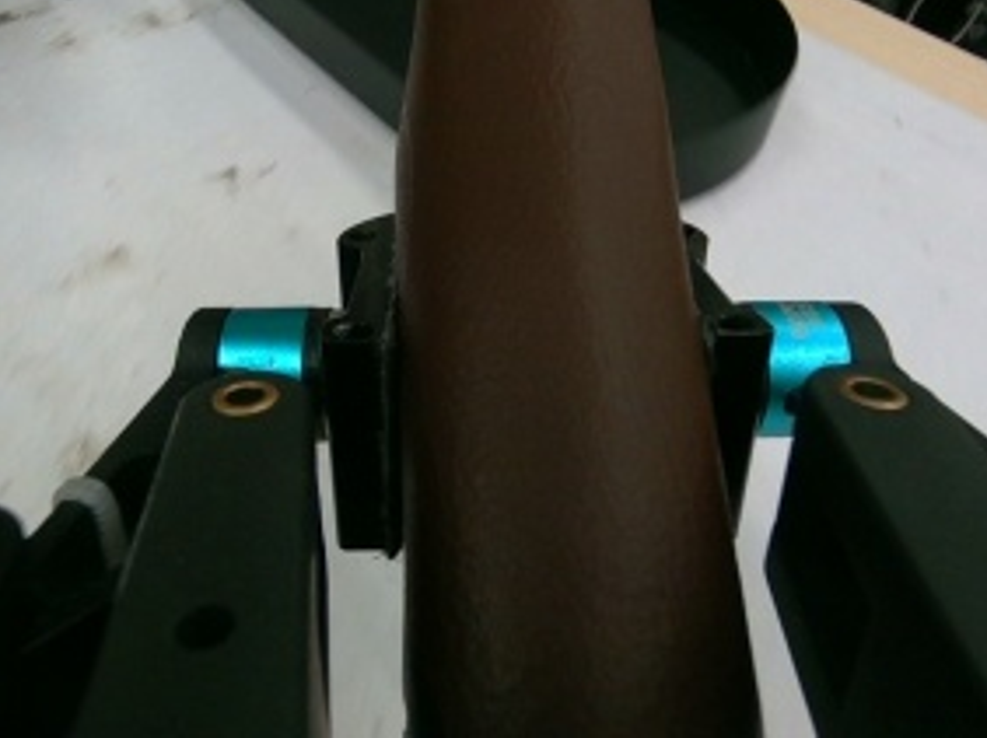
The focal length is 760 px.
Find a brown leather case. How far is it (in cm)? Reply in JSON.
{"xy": [575, 603], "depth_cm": 6.9}
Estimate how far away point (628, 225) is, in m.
0.087
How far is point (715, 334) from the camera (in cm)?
8.9
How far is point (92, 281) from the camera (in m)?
0.246
